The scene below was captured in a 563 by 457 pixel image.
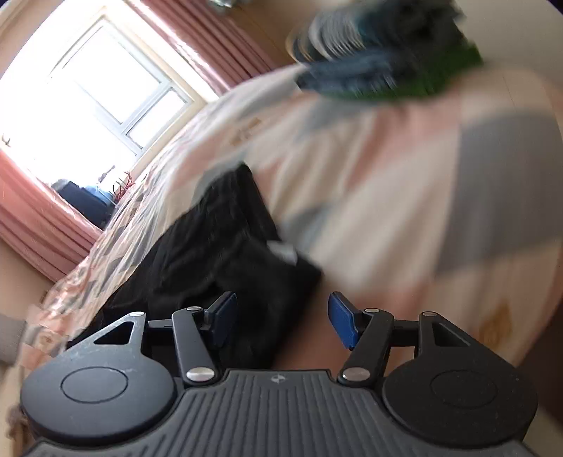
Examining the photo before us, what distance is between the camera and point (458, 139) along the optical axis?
17.4 centimetres

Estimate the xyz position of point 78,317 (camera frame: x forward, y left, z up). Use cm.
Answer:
(76.4, 79.5, -31.4)

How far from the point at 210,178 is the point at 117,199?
2253mm

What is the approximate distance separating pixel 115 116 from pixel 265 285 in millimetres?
2960

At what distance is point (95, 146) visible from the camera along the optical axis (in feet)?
7.063

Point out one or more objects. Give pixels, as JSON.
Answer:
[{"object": "trousers", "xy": [218, 246]}, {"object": "white label", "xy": [281, 251]}]

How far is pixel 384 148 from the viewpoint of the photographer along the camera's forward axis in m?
0.250

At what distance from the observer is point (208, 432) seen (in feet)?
0.125

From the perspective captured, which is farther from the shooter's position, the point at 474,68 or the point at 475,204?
the point at 474,68

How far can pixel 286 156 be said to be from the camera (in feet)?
1.150

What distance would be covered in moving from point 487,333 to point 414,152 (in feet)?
0.547

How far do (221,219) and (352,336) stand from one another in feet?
0.829

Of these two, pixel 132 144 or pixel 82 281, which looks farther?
pixel 132 144

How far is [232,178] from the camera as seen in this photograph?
1.254 ft

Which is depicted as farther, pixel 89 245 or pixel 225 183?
pixel 89 245

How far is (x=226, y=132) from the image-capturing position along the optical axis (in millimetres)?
573

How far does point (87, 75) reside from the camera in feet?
5.862

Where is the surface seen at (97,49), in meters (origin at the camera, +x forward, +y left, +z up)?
(1.693, 1.949, 2.005)
